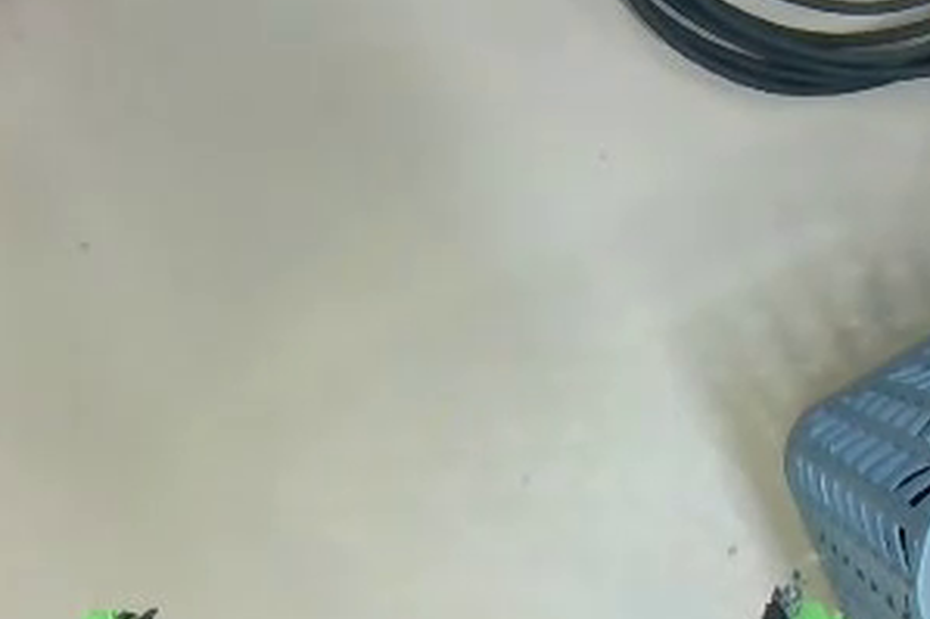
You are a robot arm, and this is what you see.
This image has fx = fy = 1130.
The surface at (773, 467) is 0.0 cm above the table.
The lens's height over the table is 33.1 cm.
